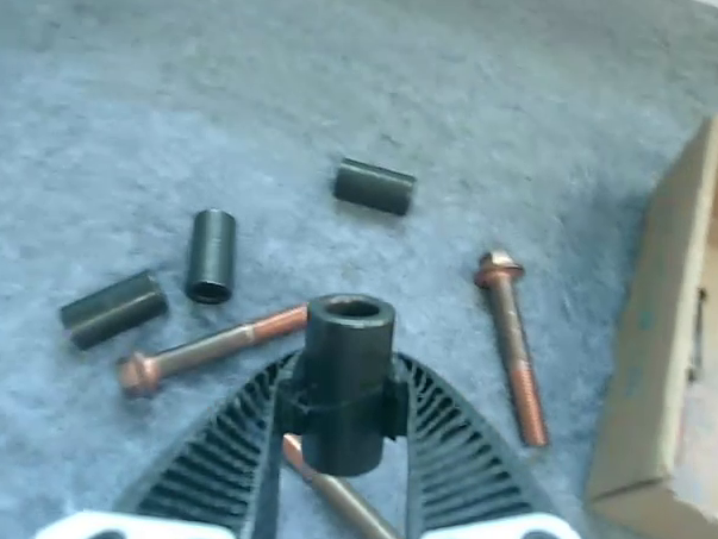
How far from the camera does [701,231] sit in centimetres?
17.9

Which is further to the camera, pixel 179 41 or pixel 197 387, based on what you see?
pixel 179 41

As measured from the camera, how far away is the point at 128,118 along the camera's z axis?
264mm

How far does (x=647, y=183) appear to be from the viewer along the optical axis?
0.26 m

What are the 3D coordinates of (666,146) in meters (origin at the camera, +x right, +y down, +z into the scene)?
(0.158, -0.063, 0.272)

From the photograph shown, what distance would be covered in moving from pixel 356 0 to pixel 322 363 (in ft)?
0.91

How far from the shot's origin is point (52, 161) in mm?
248

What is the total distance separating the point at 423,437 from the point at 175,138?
0.21 m

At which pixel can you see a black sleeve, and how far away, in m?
[349, 336], 0.110 m

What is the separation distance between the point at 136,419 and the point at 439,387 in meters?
0.13

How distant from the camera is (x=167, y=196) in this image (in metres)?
0.24

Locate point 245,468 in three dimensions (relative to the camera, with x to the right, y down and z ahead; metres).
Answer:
(-0.019, 0.033, 0.090)

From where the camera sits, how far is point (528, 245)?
0.24m

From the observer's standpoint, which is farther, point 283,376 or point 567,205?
point 567,205

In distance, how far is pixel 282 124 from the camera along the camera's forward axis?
10.53 inches

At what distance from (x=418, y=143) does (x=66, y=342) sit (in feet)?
0.58

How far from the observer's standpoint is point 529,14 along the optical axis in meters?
0.32

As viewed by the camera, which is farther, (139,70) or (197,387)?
(139,70)
